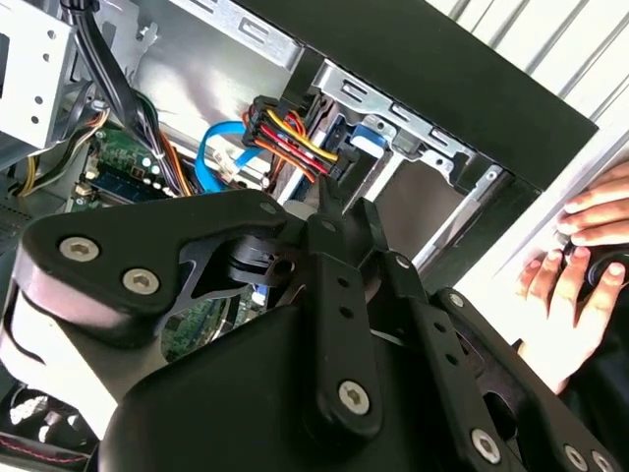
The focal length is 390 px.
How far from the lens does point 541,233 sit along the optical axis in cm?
40.2

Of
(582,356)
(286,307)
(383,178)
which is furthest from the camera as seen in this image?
(582,356)

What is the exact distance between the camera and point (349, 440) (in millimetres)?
61

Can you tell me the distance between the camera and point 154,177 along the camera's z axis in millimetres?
343

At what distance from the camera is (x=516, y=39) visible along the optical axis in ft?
1.02

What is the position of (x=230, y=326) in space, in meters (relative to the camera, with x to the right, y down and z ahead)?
(-0.075, 0.085, 0.352)

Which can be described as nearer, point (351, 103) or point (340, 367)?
point (340, 367)

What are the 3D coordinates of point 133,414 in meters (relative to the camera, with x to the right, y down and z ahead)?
(-0.026, 0.026, 0.056)

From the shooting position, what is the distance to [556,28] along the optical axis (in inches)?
12.12

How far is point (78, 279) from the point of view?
6.6 cm

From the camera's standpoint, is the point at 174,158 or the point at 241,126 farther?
the point at 174,158

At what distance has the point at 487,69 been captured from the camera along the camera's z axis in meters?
0.16

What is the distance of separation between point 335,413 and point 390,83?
0.14m

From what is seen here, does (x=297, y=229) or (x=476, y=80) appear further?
(x=476, y=80)

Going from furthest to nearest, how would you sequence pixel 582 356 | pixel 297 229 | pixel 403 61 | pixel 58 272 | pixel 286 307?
pixel 582 356 > pixel 403 61 > pixel 297 229 > pixel 286 307 > pixel 58 272

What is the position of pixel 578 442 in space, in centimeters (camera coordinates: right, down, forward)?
(5.8, 4.6, 8.5)

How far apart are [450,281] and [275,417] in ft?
0.55

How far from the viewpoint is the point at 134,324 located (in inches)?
2.69

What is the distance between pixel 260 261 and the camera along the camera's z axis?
0.12 metres

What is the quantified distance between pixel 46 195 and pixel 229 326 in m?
0.21

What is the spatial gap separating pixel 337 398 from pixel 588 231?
399 millimetres

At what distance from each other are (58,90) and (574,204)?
42.4 centimetres
